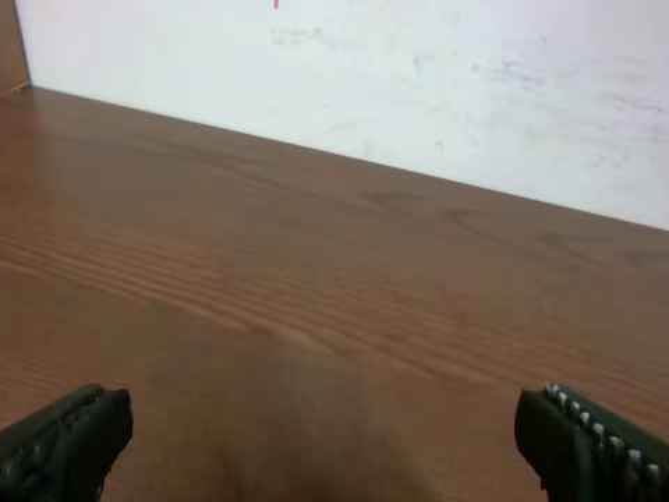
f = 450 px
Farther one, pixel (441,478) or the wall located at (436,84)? The wall located at (436,84)
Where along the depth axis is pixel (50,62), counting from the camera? 60.8cm
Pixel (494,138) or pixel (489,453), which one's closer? Pixel (489,453)
